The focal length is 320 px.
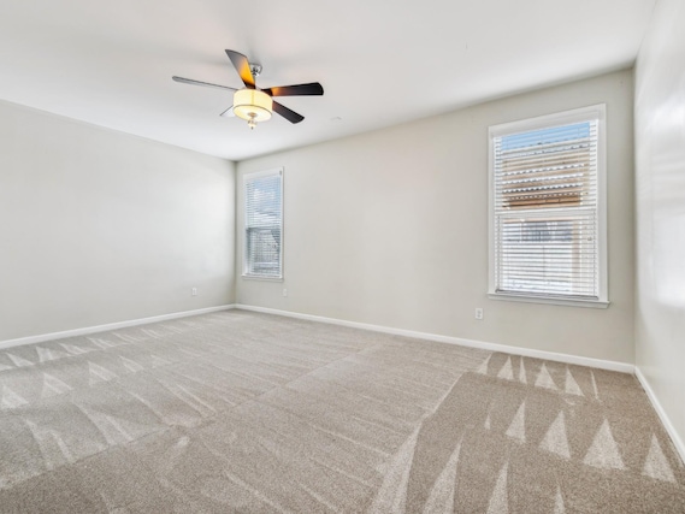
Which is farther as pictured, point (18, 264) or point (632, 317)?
point (18, 264)

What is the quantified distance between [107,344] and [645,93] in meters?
5.71

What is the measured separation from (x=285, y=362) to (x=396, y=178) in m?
2.67

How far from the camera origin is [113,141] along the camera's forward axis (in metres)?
4.48

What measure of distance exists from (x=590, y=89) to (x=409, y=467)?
144 inches

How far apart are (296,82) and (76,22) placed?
173 centimetres

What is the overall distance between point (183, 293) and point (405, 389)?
4199mm

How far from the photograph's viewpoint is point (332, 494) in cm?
150

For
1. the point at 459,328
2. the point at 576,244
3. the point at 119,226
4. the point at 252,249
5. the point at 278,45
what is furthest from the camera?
the point at 252,249

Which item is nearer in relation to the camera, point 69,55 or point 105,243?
point 69,55

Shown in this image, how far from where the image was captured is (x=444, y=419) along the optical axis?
217 cm

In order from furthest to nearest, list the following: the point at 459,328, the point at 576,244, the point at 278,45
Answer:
the point at 459,328 > the point at 576,244 > the point at 278,45

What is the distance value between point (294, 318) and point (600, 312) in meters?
3.90

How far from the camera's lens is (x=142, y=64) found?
2.87 meters

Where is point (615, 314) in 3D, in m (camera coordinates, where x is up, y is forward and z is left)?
(-0.53, 3.04, -2.51)

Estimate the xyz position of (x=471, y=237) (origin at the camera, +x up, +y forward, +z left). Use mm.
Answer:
(222, 3749, -1473)

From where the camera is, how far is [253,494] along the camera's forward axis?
150 centimetres

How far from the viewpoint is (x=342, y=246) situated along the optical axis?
4817 mm

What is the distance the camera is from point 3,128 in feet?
11.7

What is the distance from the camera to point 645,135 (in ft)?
8.32

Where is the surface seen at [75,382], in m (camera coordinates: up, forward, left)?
(-1.06, 2.71, 2.27)

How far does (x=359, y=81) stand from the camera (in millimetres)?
3181
